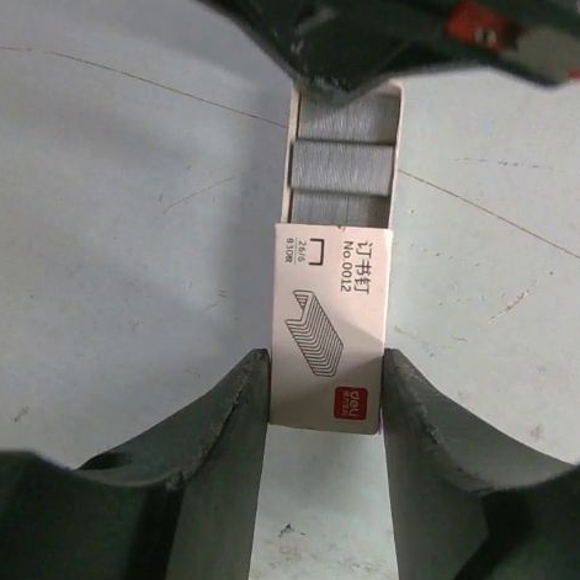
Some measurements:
What's the z-distance of the red logo from the camera? [cm]
The camera is 13.9 cm from the red logo.
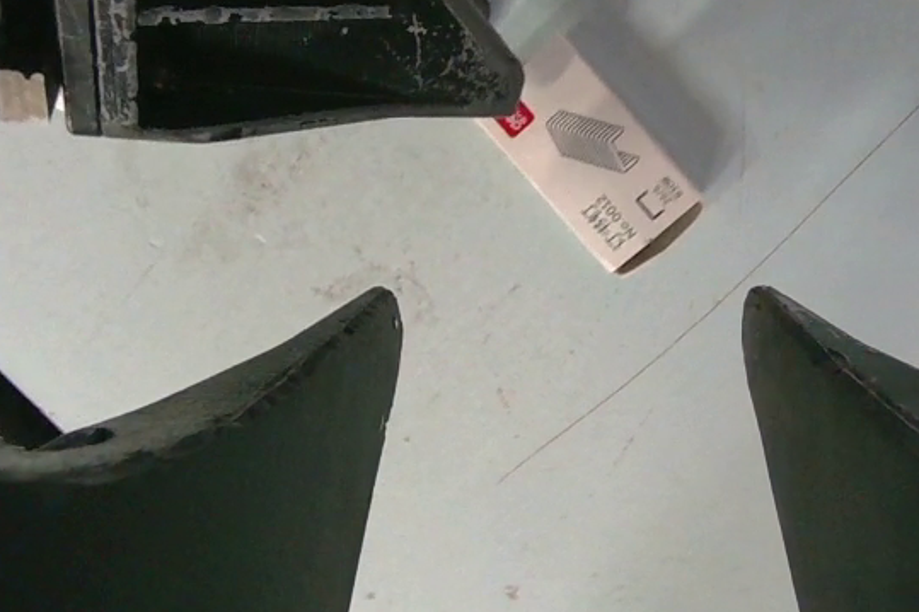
What's the z-distance of the red logo from the camera? [cm]
The camera is 18.2 cm from the red logo.
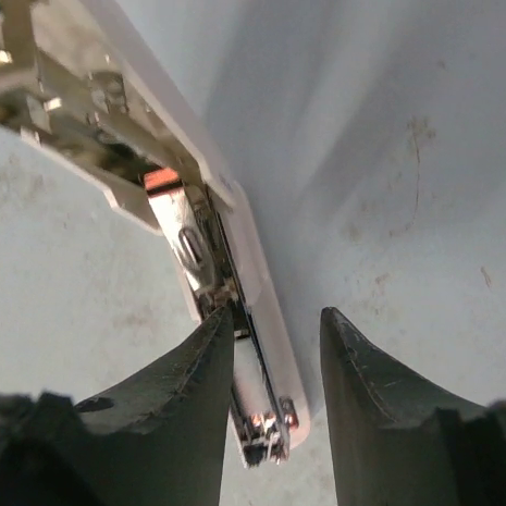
What's the z-distance of the stapler from the camera? [cm]
The camera is 7.7 cm from the stapler.
